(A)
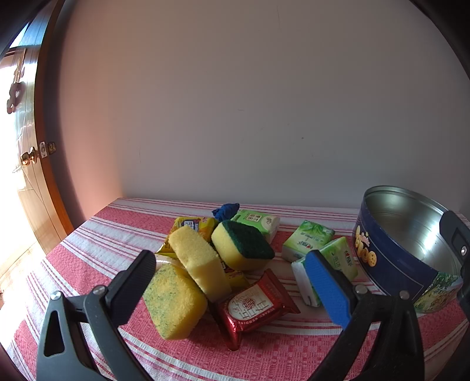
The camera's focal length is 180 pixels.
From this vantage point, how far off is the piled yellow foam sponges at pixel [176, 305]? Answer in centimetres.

The depth is 13.3 centimeters.

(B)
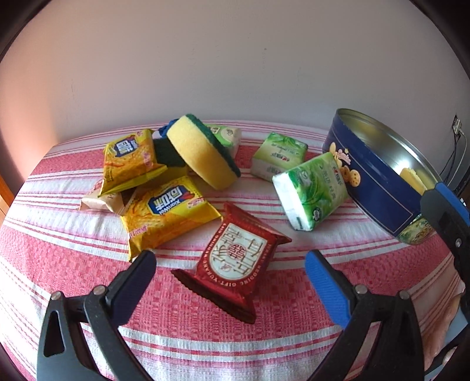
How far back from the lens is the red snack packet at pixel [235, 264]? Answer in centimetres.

Approximately 10.3 centimeters.

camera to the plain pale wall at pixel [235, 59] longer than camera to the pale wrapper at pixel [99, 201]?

Yes.

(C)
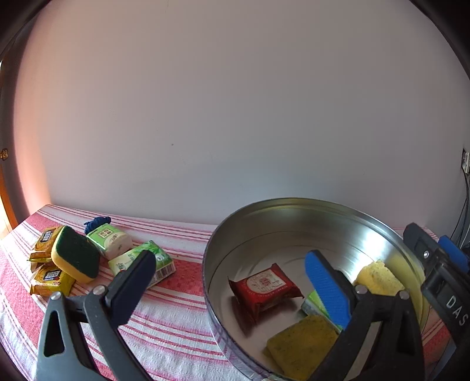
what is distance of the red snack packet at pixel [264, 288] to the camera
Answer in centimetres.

Around 15.4 centimeters.

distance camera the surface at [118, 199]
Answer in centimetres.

I'd say 32.3 centimeters.

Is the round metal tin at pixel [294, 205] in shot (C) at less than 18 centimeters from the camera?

No.

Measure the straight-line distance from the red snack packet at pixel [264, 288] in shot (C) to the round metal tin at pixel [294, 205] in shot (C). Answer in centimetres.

Straight line: 14.2 centimeters.

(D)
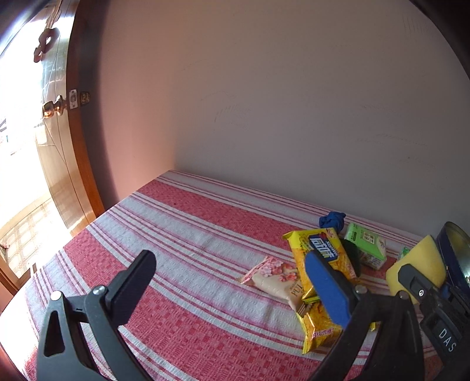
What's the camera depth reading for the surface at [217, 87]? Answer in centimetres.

27.8 centimeters.

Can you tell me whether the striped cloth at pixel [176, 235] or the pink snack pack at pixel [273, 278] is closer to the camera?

Going with the pink snack pack.

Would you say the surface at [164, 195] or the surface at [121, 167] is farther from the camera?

the surface at [121, 167]

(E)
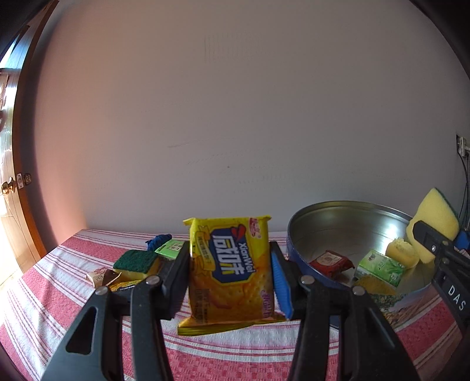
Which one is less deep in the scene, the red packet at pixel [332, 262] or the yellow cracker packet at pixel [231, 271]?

The closer one is the yellow cracker packet.

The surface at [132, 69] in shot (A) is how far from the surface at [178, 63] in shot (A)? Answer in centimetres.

They're about 13.0 centimeters apart.

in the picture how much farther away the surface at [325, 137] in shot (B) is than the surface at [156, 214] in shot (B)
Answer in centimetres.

The surface at [325, 137] in shot (B) is 16.2 centimeters farther back.

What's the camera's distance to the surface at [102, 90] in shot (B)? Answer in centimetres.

About 22.3 centimeters.

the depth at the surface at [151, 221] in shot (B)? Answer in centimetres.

The camera is 12.8 centimeters from the surface at [151, 221] in shot (B).

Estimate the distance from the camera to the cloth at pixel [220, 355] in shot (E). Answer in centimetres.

Estimated at 12.8 centimeters.

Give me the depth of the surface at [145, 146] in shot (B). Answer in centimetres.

It's about 14.7 centimeters away.

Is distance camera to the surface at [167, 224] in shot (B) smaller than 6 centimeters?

No.

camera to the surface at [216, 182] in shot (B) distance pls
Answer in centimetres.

Around 15.3 centimeters.

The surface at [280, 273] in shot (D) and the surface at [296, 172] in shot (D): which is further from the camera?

I'd go with the surface at [296, 172] in shot (D).

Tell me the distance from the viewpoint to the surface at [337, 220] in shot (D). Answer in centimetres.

I'd estimate 21.8 centimeters.

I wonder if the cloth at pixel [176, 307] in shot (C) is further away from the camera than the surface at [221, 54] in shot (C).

No.

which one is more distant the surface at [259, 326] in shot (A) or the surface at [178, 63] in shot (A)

The surface at [178, 63] in shot (A) is further.

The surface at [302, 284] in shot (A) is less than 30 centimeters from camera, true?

Yes.

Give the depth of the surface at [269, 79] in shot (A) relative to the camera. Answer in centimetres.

It's roughly 26.6 centimeters from the lens.

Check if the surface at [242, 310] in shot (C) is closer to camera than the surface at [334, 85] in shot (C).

Yes.

